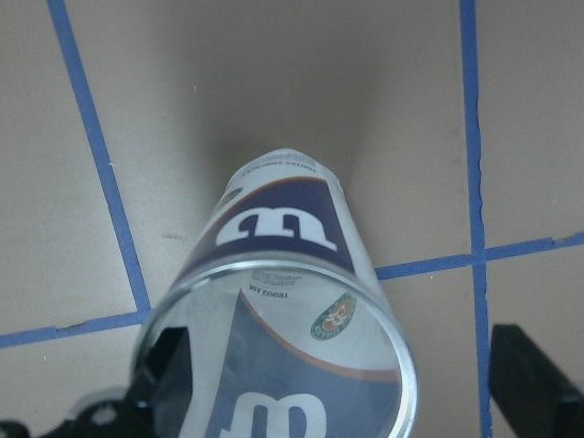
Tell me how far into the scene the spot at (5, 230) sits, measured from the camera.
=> approximately 33.1 centimeters
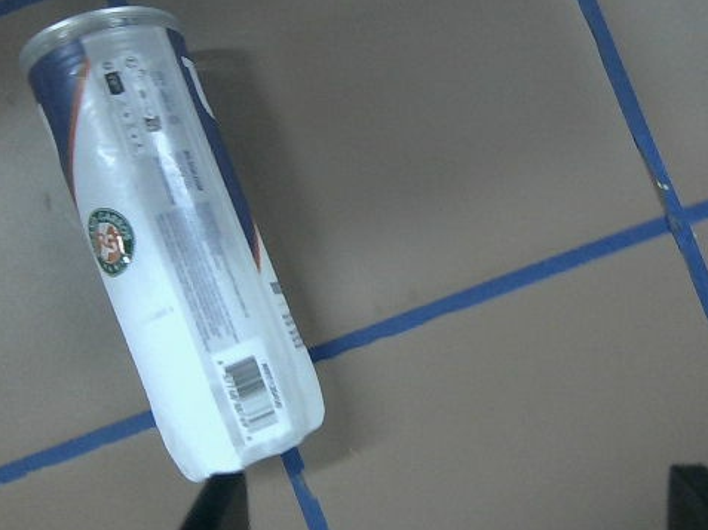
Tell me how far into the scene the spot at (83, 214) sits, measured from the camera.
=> approximately 30.7 centimeters
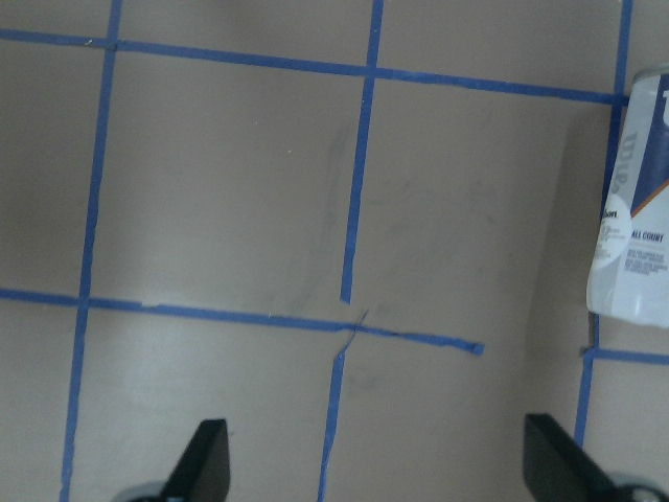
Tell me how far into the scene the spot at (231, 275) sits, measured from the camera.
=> approximately 45.4 centimeters
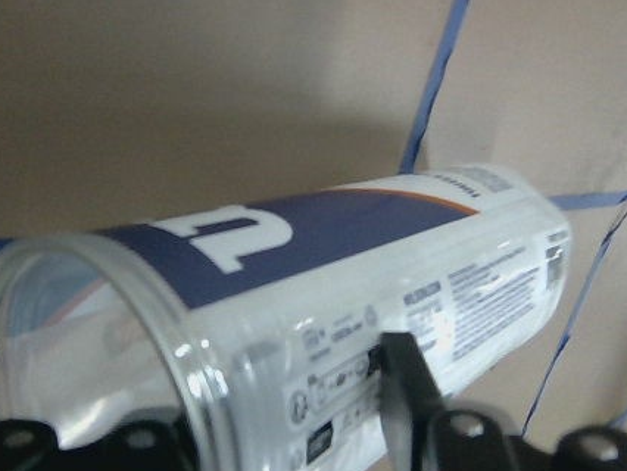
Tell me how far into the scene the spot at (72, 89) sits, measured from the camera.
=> approximately 17.4 centimeters
